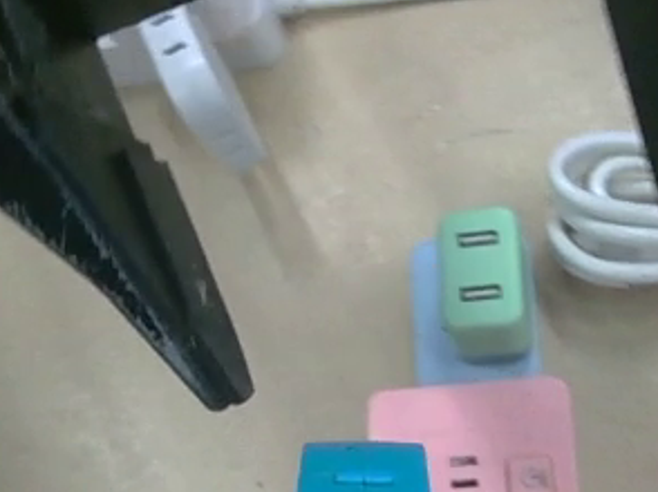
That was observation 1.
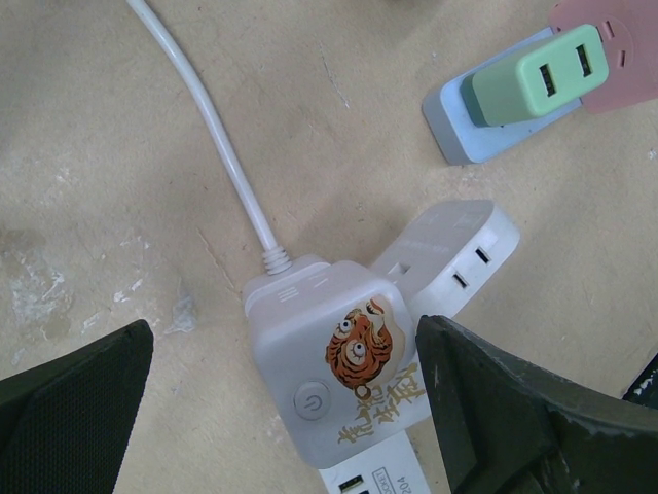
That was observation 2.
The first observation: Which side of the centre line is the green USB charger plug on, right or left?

right

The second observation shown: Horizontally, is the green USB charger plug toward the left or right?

right

